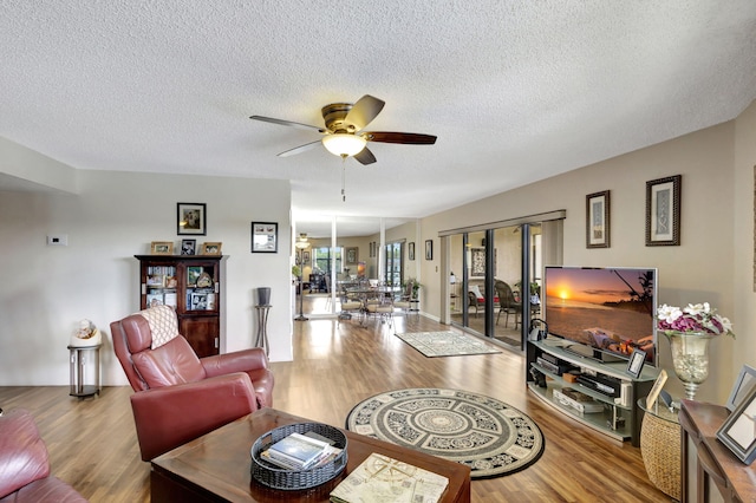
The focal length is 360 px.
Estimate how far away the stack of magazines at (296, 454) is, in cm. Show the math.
Endpoints: (260, 453), (341, 452)
Actual size ≈ 35.6 cm
Size in the image = √((341 - 260)² + (453 - 452)²) = 81 px
Distance from the camera = focal length · actual size / size in the image = 360 · 35.6 / 81 = 158.2 cm
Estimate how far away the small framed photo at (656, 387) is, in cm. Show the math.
Endpoints: (666, 370), (646, 409)
Actual size ≈ 27.8 cm
Size in the image = √((666 - 646)² + (409 - 370)²) = 44 px
Distance from the camera = focal length · actual size / size in the image = 360 · 27.8 / 44 = 227.5 cm
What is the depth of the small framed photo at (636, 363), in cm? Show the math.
Endpoints: (642, 350), (632, 376)
Actual size ≈ 21.0 cm
Size in the image = √((642 - 632)² + (376 - 350)²) = 28 px
Distance from the camera = focal length · actual size / size in the image = 360 · 21.0 / 28 = 270.0 cm
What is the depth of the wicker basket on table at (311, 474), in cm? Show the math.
Endpoints: (250, 456), (347, 456)
Actual size ≈ 39.6 cm
Size in the image = 347 - 250 = 97 px
Distance from the camera = focal length · actual size / size in the image = 360 · 39.6 / 97 = 147.0 cm
